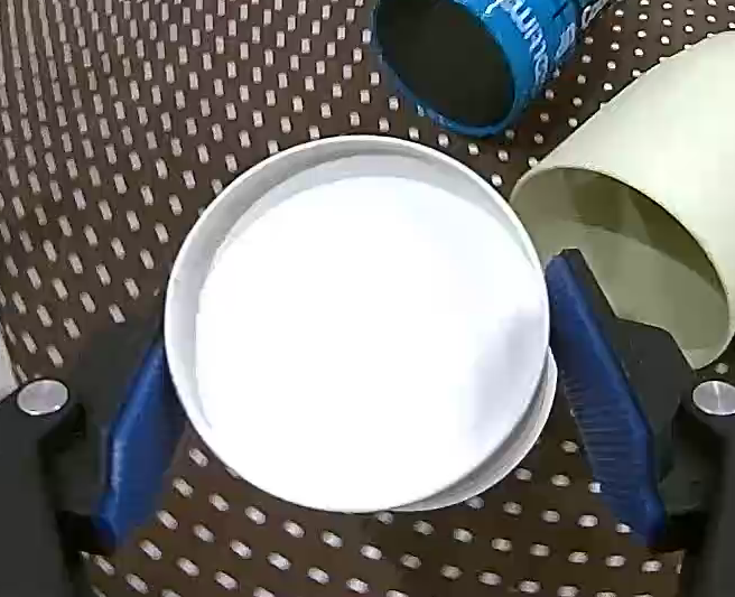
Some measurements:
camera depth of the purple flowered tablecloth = not found
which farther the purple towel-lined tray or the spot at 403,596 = purple towel-lined tray not visible
